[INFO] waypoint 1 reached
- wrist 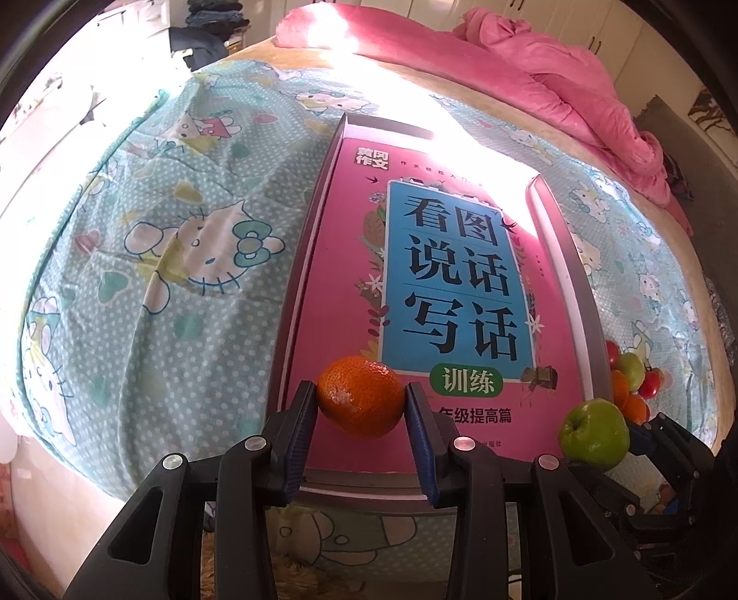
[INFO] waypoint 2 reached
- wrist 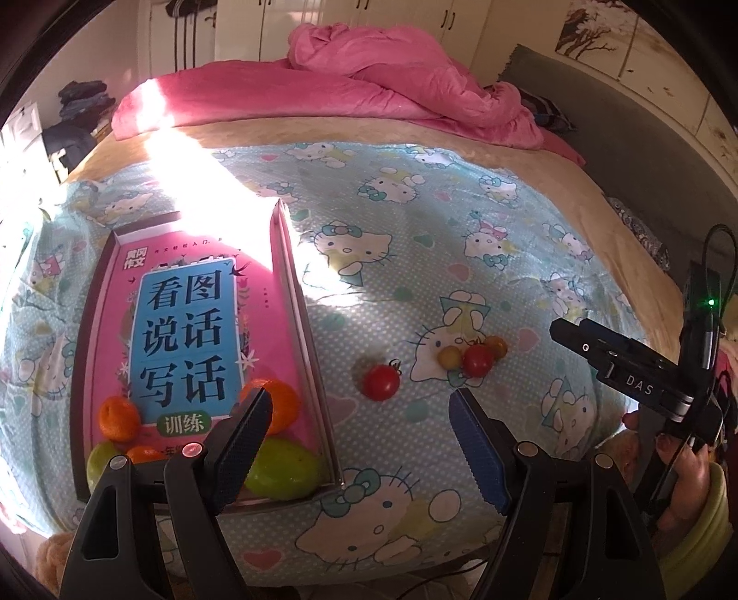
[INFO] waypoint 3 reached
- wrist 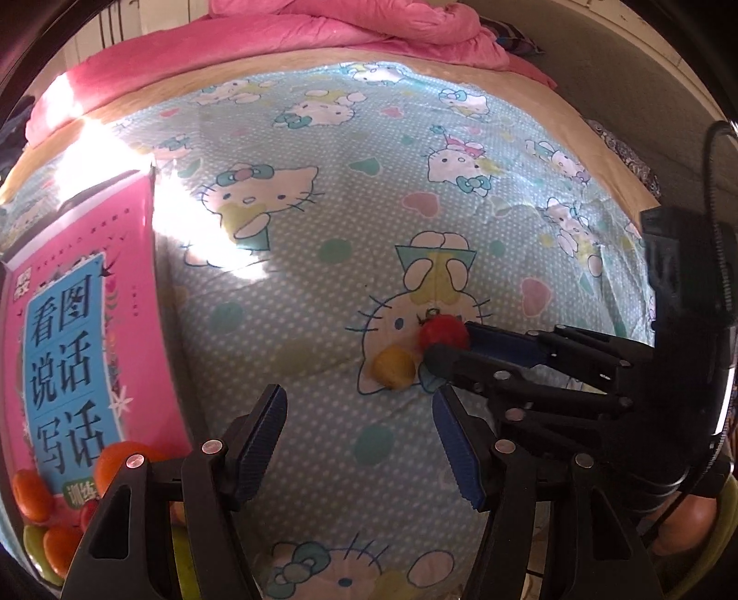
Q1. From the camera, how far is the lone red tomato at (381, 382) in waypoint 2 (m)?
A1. The photo places the lone red tomato at (381, 382) in waypoint 2 at a depth of 0.223 m.

